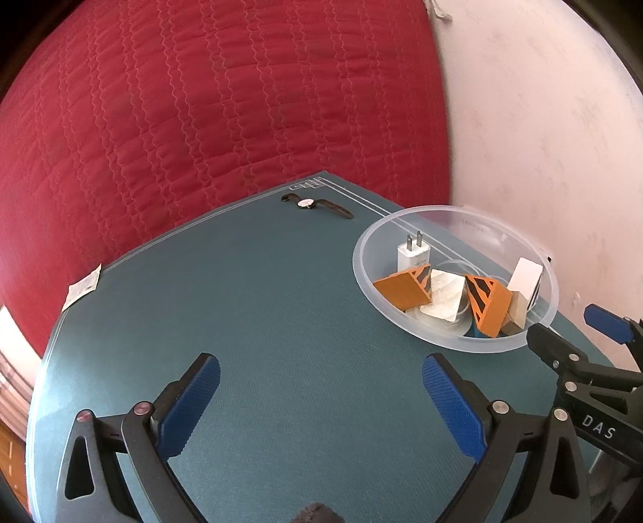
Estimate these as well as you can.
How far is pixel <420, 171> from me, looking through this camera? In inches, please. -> 27.6 inches
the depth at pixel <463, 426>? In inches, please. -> 2.5 inches
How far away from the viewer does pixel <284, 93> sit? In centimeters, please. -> 44.6 centimeters
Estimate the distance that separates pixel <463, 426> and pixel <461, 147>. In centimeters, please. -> 90.9 centimeters
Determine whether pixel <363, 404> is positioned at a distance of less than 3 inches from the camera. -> no
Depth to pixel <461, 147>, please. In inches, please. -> 26.4 inches
